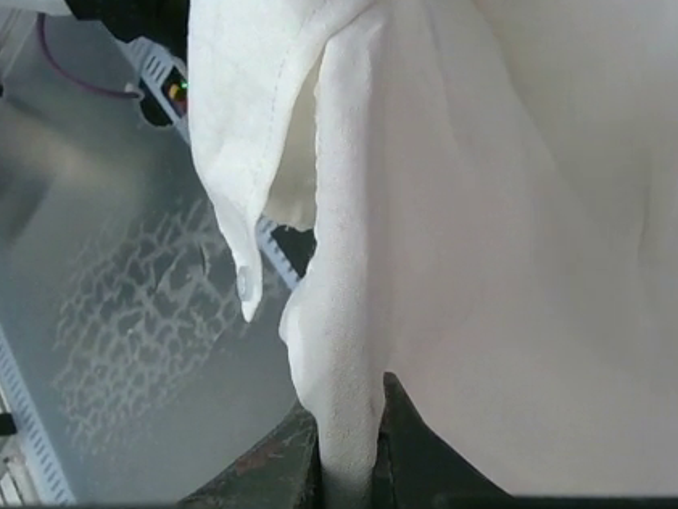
Measured in 3D, the distance from the point at (599, 189) to the point at (147, 213) is 42.0 centimeters.
Between the point at (261, 334) and the point at (512, 2), the distance is 30.4 centimeters.
The distance between the lens and the point at (147, 213) is 61.1 centimeters.
Of the point at (261, 334) and the point at (512, 2), the one nearer the lens is the point at (512, 2).
From the camera's viewpoint, the closer of the point at (190, 463) and the point at (255, 174) is the point at (255, 174).
